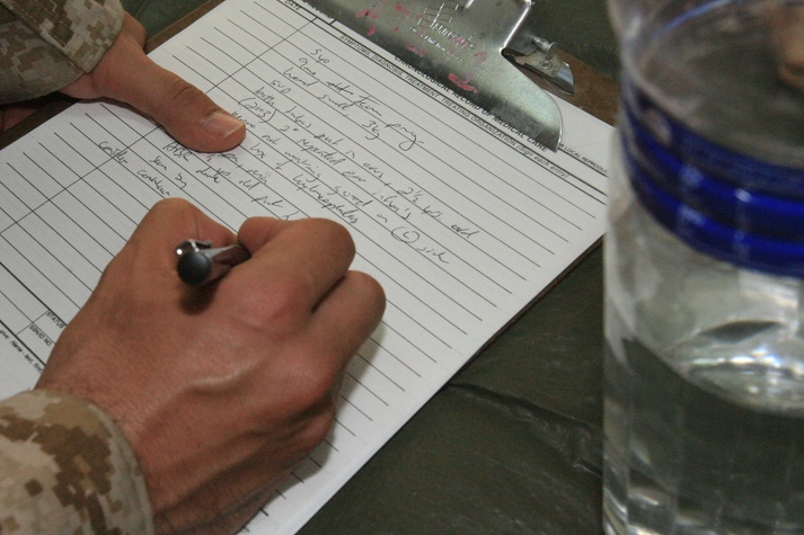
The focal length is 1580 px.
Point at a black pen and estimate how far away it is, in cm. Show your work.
Location: (208, 261)
Opposite edges: (178, 266), (250, 253)
Size in the image = √((250 - 178)² + (266 - 253)²) = 73 px
Physical size ≈ 2.3 cm
Distance = focal length × physical size / size in the image = 1580 × 2.3 / 73 = 49.8 cm
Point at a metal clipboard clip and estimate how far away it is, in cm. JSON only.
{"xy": [461, 28], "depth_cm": 62.8}
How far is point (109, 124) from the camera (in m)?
0.627
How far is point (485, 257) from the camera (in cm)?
56.5
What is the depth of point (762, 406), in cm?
46.6
